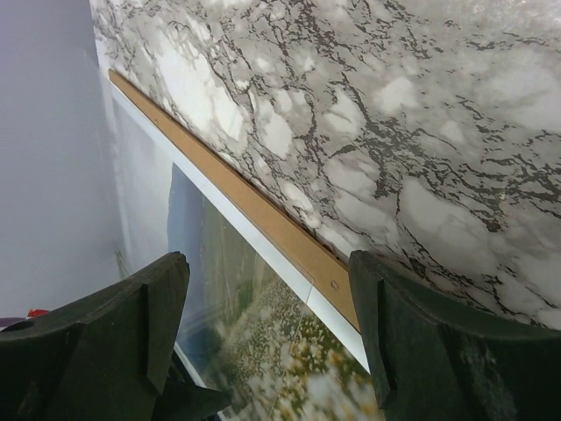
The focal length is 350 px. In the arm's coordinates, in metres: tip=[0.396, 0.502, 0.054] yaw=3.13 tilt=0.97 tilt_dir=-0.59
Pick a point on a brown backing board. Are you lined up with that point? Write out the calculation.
Brown backing board: pixel (318, 265)
Where the gripper would land if lowered straight down: (321, 235)
Offset right in the picture ≈ 0.000 m
Offset up in the picture ≈ -0.015 m
Picture right, in the arm's axes = (cos(yaw), sin(yaw)) = (cos(3.13), sin(3.13)) = (-1.000, 0.012)
Picture up, in the arm's axes = (-sin(yaw), cos(yaw)) = (-0.012, -1.000)
Move = offset right · picture right + offset up · picture up = 0.000 · (-1.000, 0.012) + (-0.015) · (-0.012, -1.000) = (0.000, 0.015) m
Target = tip + move = (0.396, 0.502) + (0.000, 0.015) = (0.396, 0.517) m
Length of the move = √(0.000² + 0.015²) = 0.015 m
Lined up (within 0.02 m)? 0.015 < 0.02, so yes
